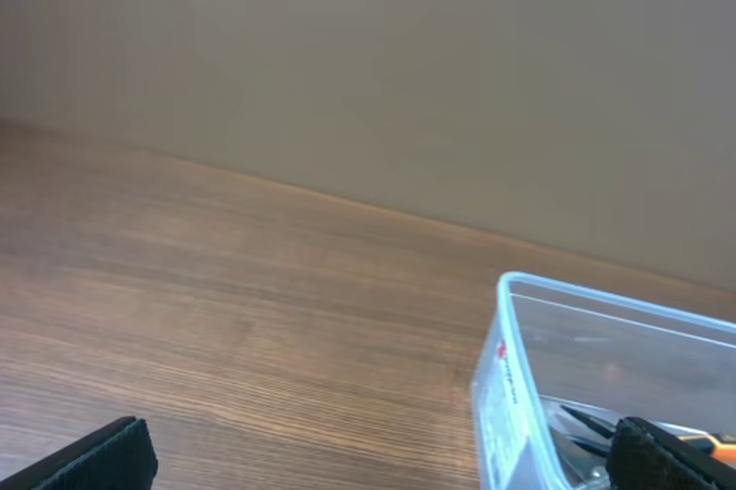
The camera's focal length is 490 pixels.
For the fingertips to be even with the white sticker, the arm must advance 122 mm.
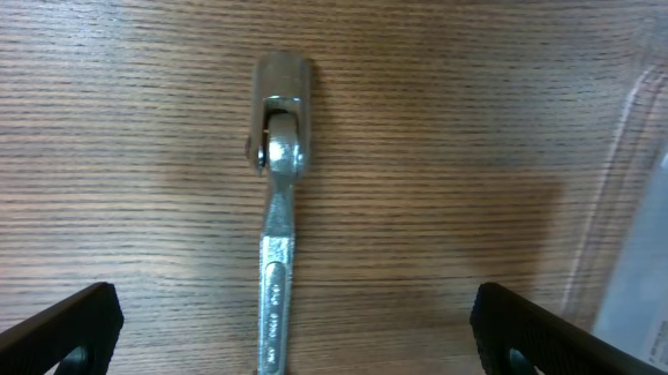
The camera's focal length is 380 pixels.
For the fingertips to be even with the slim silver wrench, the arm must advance 15 mm.
